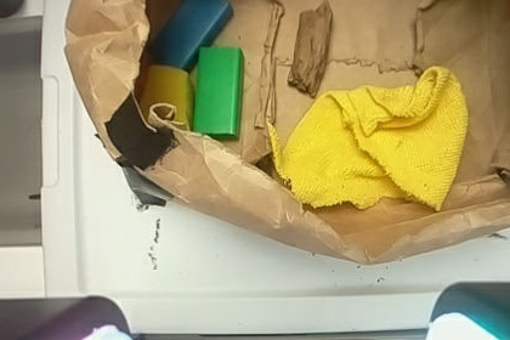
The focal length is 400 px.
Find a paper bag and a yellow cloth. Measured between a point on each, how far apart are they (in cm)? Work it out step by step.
Paper bag: at (264, 203), depth: about 15.3 cm
Yellow cloth: at (375, 149), depth: about 25.4 cm
Offset across the image: about 7.5 cm
Depth offset = 25.4 - 15.3 = 10.1 cm
Straight-line distance = sqrt(offset across the image^2 + depth offset^2) = sqrt(7.5^2 + 10.1^2) = 12.6 cm
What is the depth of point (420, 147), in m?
0.251
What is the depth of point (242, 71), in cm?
27.3
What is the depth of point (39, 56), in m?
0.321
